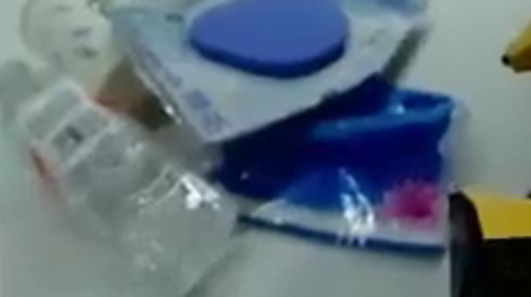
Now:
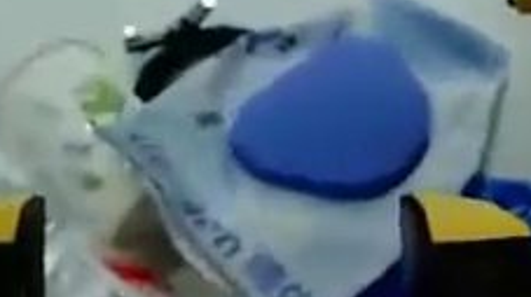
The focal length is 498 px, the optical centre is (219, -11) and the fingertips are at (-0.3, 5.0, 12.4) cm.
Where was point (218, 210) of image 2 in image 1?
[171, 63]
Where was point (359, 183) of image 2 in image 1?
[277, 64]
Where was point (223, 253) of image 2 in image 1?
[170, 85]
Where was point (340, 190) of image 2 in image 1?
[263, 68]
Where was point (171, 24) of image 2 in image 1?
out of view
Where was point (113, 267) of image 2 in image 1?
[94, 99]
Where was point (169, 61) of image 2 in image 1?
out of view
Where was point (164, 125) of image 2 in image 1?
[142, 15]
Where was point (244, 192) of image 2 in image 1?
[193, 61]
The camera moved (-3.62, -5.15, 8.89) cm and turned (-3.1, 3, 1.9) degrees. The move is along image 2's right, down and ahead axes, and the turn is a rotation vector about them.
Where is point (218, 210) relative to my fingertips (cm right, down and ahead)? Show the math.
In image 1: (171, 63)
Lens distortion: too large to triangulate
Depth by eye ≈ 16.1 cm
Right of the camera ≈ 0.0 cm
Down from the camera ≈ 7.7 cm
Offset = (right, down, depth) - fingertips = (0.0, 7.7, 16.1) - (-0.3, 5.0, 12.4) = (0.3, 2.7, 3.7) cm
Would closing now pinch that exact spot? no
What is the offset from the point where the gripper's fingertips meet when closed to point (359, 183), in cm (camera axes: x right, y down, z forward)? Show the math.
In image 1: (277, 64)
Lens distortion: too large to triangulate
Depth by eye ≈ 18.0 cm
Right of the camera ≈ 5.5 cm
Down from the camera ≈ 7.6 cm
Offset = (right, down, depth) - fingertips = (5.5, 7.6, 18.0) - (-0.3, 5.0, 12.4) = (5.8, 2.6, 5.6) cm
Would closing now pinch that exact spot? no
